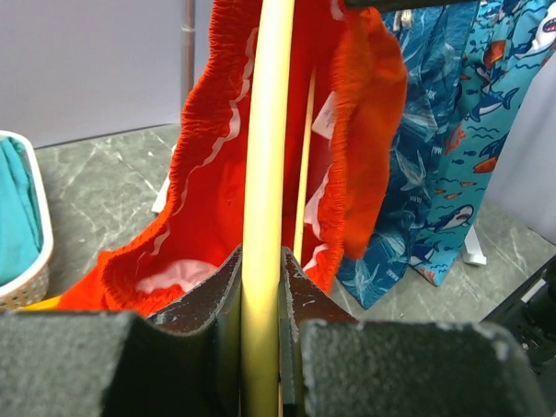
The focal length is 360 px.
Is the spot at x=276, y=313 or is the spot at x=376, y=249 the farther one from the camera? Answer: The spot at x=376, y=249
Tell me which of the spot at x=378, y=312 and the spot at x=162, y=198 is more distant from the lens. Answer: The spot at x=162, y=198
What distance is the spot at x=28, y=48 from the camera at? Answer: Around 24.0in
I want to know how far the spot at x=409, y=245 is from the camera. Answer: Around 21.6in
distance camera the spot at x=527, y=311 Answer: Around 22.1in
